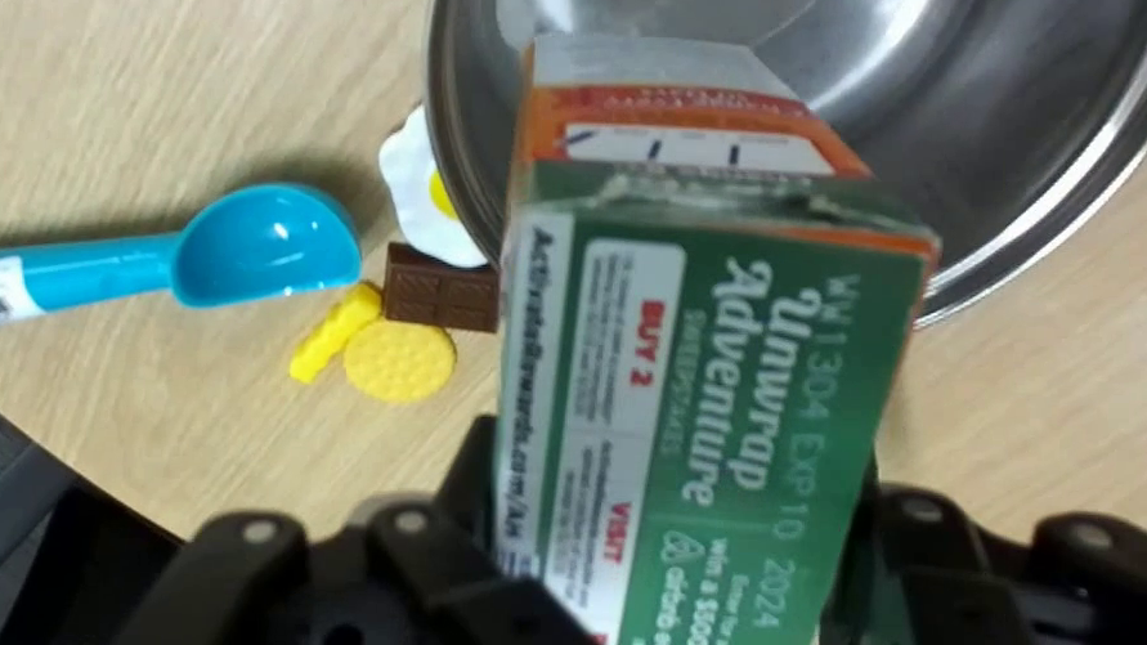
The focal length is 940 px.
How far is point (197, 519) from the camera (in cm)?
47.9
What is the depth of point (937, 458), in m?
0.443
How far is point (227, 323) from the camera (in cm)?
39.7
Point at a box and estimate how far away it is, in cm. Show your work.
Pixel: (706, 410)
Endpoints: (504, 340), (892, 378)
Apparent size = √((892 - 504)² + (378 - 340)²) = 390 px
Physical size ≈ 4.8 cm
Depth = focal length × physical size / apparent size = 940 × 4.8 / 390 = 11.6 cm
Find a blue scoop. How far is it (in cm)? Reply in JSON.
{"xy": [142, 267], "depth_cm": 34.7}
